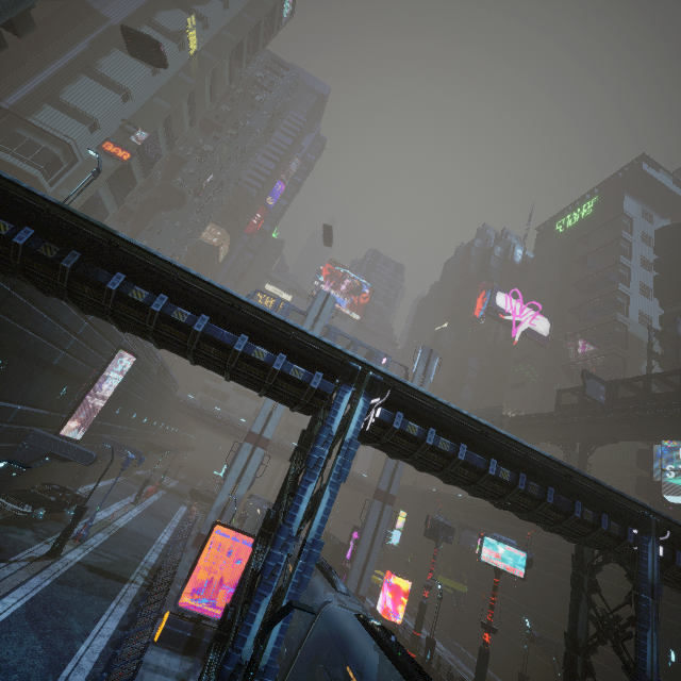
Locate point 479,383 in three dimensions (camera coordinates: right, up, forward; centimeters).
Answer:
(3181, -987, 7800)

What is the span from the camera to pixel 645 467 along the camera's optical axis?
119ft

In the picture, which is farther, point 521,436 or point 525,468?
point 521,436

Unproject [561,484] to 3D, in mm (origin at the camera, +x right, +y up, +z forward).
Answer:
(8354, -5455, 12883)

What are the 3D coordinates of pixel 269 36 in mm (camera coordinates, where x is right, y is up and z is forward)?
(-12943, 55567, 62281)

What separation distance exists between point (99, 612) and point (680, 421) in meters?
40.1

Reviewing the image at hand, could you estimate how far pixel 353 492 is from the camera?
7469 centimetres

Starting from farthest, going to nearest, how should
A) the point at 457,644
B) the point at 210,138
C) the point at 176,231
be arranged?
the point at 210,138, the point at 176,231, the point at 457,644

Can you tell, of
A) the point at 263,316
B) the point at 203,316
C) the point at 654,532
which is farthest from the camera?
the point at 654,532

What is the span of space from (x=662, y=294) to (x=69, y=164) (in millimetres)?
73416

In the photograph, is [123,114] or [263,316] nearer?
[263,316]

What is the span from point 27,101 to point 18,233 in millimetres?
42825

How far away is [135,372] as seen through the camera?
98.2 feet

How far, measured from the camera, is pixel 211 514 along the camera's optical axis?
29172 mm

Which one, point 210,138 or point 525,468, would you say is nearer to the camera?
point 525,468

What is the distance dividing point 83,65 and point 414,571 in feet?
244

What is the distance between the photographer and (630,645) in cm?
2262

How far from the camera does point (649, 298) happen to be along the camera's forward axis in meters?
58.0

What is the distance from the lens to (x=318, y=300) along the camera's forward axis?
3816 cm

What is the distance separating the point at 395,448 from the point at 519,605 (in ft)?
98.9

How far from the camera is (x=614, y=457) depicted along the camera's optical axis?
144 ft

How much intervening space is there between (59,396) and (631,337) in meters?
70.3

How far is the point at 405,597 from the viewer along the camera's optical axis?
44281mm
